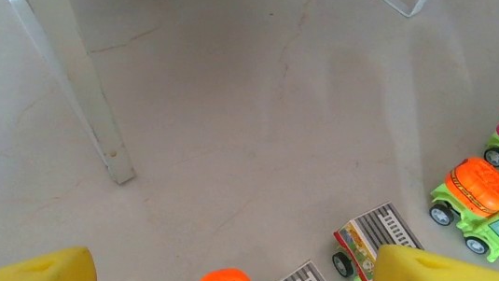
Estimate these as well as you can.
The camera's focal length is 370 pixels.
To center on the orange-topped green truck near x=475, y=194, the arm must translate right.
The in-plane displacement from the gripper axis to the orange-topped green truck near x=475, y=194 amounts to 128 millimetres to the right and 43 millimetres down.
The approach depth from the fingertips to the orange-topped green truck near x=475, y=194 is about 90 millimetres.
